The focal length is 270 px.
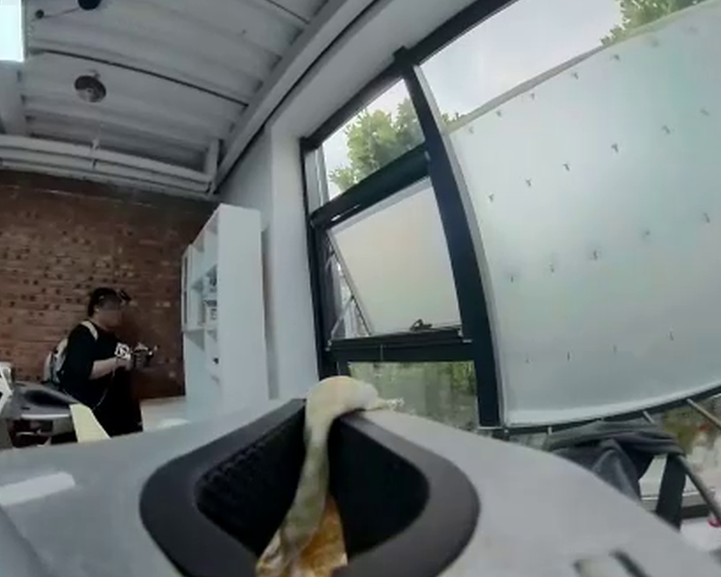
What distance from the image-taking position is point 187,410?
4.580ft

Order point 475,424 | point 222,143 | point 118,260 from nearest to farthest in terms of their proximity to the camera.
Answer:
1. point 475,424
2. point 118,260
3. point 222,143

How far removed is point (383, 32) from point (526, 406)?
177.6 cm

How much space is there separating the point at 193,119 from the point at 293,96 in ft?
2.997

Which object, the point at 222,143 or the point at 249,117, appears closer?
the point at 249,117

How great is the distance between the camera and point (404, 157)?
3.861 feet

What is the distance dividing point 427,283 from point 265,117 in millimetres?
1552

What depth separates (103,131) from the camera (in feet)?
4.345

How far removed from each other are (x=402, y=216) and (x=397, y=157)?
0.949ft

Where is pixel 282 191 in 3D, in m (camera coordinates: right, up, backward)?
(-0.479, 0.612, -1.562)

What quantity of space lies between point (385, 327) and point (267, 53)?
181.4 centimetres

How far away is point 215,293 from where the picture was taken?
4.000ft

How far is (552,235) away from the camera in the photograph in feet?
2.775

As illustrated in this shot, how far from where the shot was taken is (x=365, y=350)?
1319 mm

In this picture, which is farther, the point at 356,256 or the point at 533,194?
the point at 356,256

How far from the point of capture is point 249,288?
130.5 centimetres

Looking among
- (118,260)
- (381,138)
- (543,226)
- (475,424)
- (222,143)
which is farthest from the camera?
(222,143)

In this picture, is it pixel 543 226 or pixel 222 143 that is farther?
pixel 222 143

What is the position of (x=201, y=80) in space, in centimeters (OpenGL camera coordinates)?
(-102.2, 140.4, -129.3)

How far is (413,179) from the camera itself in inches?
47.06

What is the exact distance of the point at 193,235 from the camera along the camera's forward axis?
6.785ft

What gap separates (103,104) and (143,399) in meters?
2.229

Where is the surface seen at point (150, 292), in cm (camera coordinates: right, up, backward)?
(-166.1, -4.9, -174.2)
